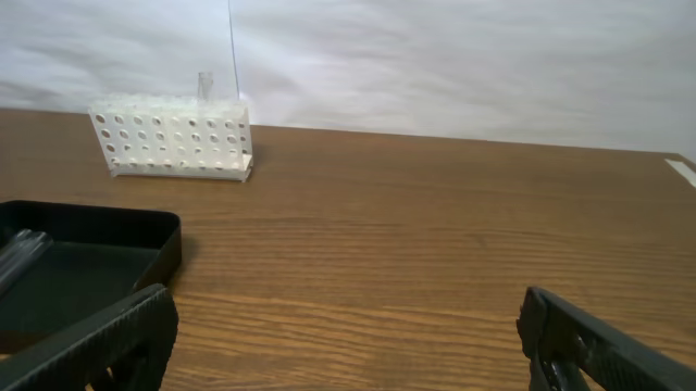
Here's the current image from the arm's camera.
How far should the end effector advance along its axis to be level with the tube near (19, 259), in cm?

Roughly 18.2 centimetres ahead of the tips.

How far does the tube near (19, 259) sit to either side of the jaws, in cm?

Close to 30.6 centimetres to the left.

